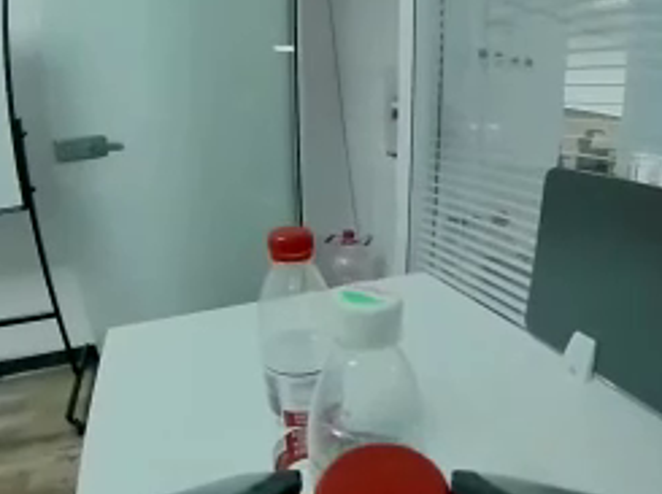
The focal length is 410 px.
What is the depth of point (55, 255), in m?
1.363
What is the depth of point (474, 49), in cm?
64.6
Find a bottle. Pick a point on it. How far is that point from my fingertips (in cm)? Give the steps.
Where the fingertips would meet: pixel (342, 464), depth ≈ 10.7 cm
Bottle: pixel (368, 395), depth ≈ 18.1 cm
Ahead = object depth − fingertip depth = 18.1 − 10.7 = 7.4 cm
Right of the fingertips ≈ 0.7 cm
Down from the fingertips ≈ 0.3 cm
Straight-line distance = √(ahead² + right² + down²) = √(7.4² + 0.7² + 0.3²) = 7.4 cm
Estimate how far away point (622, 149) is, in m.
0.458
